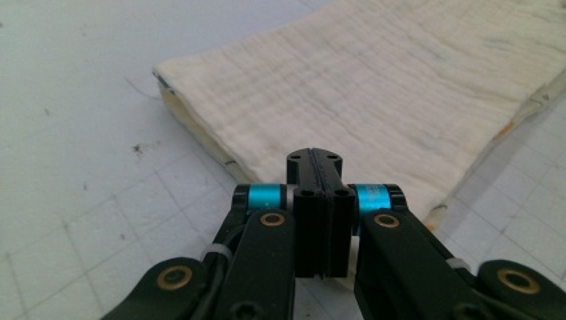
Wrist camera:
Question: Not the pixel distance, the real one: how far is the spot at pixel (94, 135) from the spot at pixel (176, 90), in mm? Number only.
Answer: 46

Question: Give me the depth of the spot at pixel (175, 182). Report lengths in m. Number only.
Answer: 0.127

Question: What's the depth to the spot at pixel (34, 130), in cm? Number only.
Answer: 14.0

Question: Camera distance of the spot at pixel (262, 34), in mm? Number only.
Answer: 180

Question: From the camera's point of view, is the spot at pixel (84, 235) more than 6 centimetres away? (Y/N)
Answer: Y

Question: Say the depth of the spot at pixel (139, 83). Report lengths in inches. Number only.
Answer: 6.4

